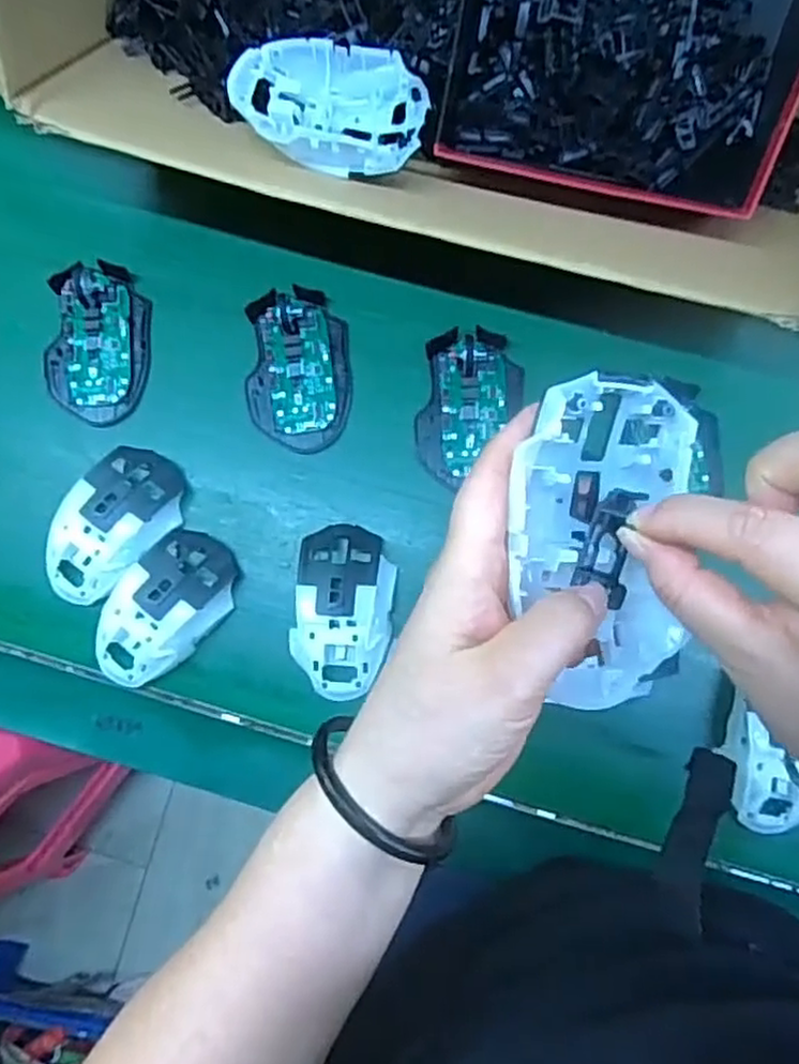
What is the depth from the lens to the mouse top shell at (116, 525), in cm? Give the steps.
Edges: (51, 589), (179, 466)
True size across the view ≈ 12.3 cm
Size in pixels = √((179 - 51)² + (589 - 466)²) = 178 px
Focal length ≈ 740 px
Depth = focal length · true size / size in pixels = 740 · 12.3 / 178 = 51.1 cm
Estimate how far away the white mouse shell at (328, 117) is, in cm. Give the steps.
Edges: (226, 90), (425, 123)
True size across the view ≈ 12.1 cm
Size in pixels = √((425 - 226)² + (123 - 90)²) = 202 px
Depth = focal length · true size / size in pixels = 740 · 12.1 / 202 = 44.3 cm
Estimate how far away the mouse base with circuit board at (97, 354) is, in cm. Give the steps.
Edges: (102, 260), (93, 426)
True size across the view ≈ 12.0 cm
Size in pixels = √((102 - 93)² + (426 - 260)²) = 166 px
Depth = focal length · true size / size in pixels = 740 · 12.0 / 166 = 53.5 cm
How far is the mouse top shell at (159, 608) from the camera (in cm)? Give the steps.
Edges: (223, 542), (101, 673)
True size across the view ≈ 12.2 cm
Size in pixels = √((223 - 101)² + (673 - 542)²) = 179 px
Depth = focal length · true size / size in pixels = 740 · 12.2 / 179 = 50.4 cm
